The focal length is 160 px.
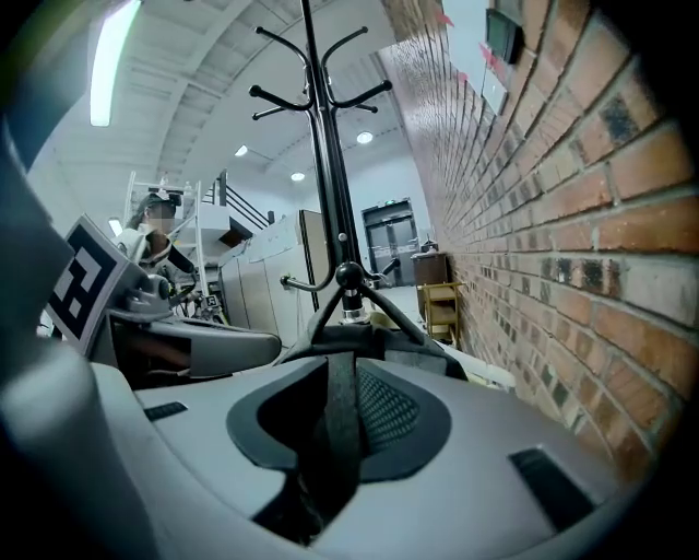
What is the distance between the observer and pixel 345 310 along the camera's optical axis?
248mm

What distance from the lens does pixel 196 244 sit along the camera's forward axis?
96.4cm

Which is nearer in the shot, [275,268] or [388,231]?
[275,268]

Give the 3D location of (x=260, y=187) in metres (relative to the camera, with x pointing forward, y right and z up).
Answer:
(3.934, -2.448, 2.560)

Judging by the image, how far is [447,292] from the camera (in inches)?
51.83

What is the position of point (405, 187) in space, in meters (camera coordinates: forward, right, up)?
(4.061, 1.575, 2.526)

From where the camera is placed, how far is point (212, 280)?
317.4 centimetres

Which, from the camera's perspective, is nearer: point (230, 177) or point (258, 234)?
point (258, 234)

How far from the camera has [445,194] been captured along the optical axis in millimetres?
1276

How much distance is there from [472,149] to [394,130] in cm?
519.3

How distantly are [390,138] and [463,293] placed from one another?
505.5cm

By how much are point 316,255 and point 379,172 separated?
158.66 inches

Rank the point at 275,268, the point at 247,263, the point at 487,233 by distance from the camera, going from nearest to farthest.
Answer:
the point at 487,233 → the point at 275,268 → the point at 247,263

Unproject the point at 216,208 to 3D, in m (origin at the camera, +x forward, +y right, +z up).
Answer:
(2.597, -2.594, 1.402)

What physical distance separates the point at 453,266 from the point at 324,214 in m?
1.760

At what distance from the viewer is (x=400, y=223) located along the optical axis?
4.356m

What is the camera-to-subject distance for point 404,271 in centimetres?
451.9

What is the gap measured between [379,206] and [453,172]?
3.993 m

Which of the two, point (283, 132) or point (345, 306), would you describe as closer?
point (345, 306)

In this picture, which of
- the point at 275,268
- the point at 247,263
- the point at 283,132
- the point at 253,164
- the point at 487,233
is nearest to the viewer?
the point at 487,233

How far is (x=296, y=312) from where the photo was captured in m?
1.881

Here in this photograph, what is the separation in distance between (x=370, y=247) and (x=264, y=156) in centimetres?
404.3

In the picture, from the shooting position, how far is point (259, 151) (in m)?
3.396
